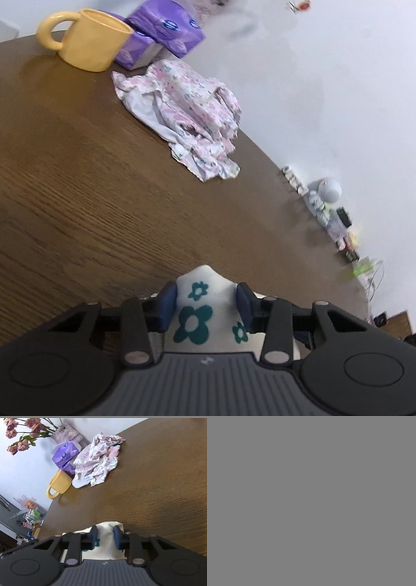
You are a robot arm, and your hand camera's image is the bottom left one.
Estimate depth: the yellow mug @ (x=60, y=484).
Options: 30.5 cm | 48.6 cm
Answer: 48.6 cm
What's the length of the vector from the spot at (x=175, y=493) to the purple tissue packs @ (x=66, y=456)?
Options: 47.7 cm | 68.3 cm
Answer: 47.7 cm
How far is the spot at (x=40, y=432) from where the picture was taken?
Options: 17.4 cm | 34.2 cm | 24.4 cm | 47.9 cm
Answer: 47.9 cm
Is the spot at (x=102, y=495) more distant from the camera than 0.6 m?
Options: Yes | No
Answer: No
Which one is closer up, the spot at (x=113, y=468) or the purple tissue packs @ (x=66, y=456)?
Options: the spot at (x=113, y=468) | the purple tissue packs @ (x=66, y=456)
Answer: the spot at (x=113, y=468)
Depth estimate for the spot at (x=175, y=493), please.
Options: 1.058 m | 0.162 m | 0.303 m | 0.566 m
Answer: 0.162 m
